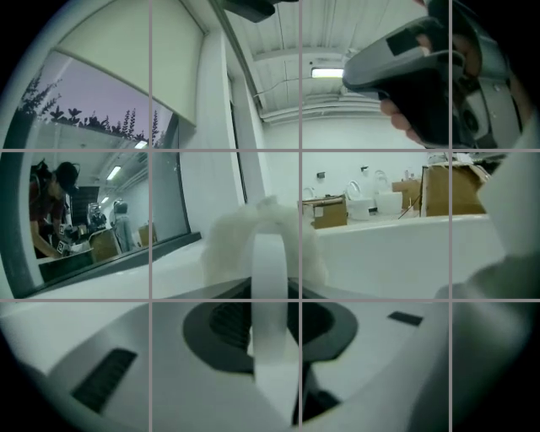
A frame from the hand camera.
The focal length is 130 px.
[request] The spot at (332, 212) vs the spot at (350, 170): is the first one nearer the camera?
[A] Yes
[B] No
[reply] [A]
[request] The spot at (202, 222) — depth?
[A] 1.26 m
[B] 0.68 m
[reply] [B]
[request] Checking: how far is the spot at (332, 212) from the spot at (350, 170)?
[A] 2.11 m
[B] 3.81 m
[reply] [A]
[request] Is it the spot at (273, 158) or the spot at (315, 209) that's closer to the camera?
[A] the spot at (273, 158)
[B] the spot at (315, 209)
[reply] [B]
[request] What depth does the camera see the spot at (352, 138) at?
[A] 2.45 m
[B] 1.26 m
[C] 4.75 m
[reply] [A]
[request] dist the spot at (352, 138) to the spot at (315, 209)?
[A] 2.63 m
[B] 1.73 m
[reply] [A]
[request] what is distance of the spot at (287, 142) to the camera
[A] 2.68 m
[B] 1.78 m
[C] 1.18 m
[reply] [A]
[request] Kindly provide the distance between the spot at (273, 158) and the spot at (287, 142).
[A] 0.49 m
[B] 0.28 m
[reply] [A]
